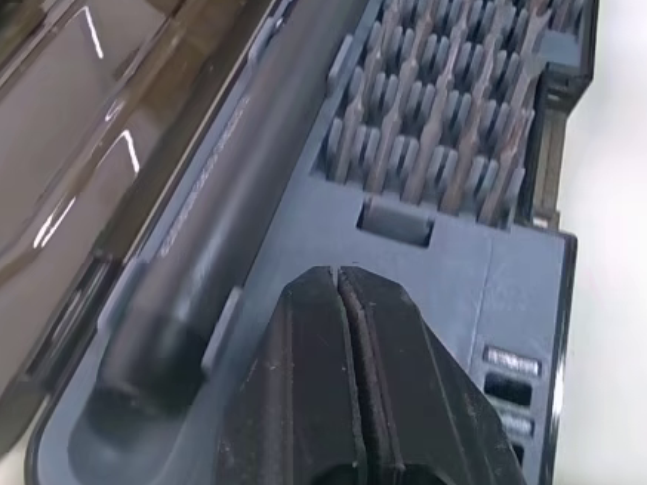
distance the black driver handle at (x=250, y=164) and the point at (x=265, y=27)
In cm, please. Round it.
Around 4 cm
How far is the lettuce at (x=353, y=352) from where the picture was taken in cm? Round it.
I can't tell, because I don't see any lettuce.
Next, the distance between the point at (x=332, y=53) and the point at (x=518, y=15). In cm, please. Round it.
Around 5 cm
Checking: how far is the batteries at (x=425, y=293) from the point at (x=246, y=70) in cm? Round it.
I can't find the batteries in this picture.
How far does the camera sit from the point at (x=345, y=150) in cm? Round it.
Around 12 cm
